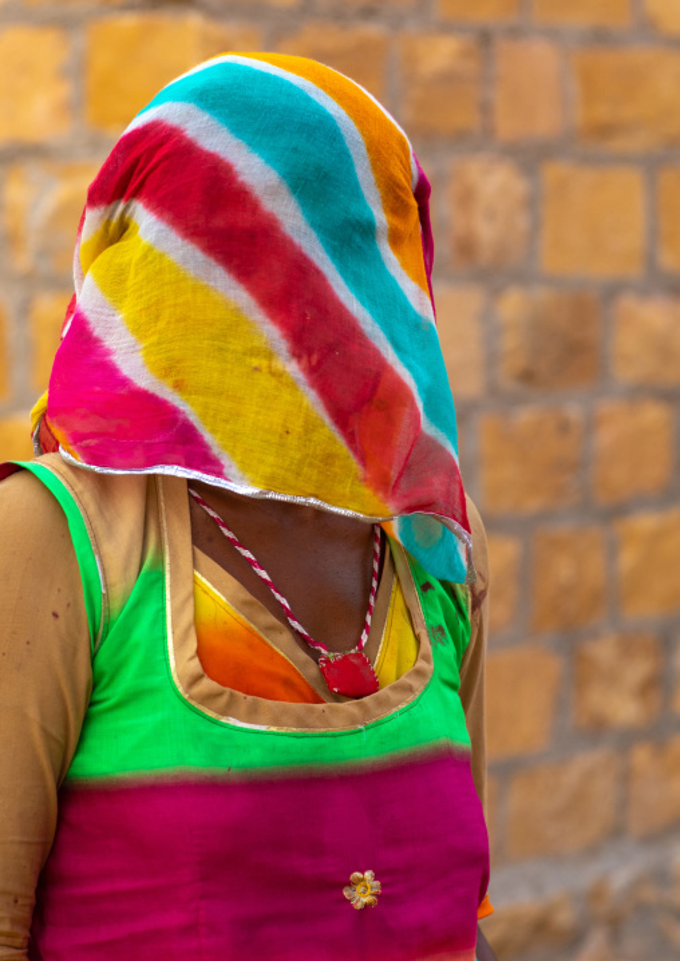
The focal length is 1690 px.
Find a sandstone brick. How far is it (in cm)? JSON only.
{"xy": [147, 59], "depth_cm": 171.0}
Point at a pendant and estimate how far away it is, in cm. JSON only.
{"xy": [350, 673], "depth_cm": 103.4}
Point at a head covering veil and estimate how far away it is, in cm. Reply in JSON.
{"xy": [267, 307], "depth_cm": 102.9}
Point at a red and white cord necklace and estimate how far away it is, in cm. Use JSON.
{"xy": [331, 661], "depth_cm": 103.9}
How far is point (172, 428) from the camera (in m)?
0.999
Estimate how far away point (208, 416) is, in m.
1.012
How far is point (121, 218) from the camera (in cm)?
104.9
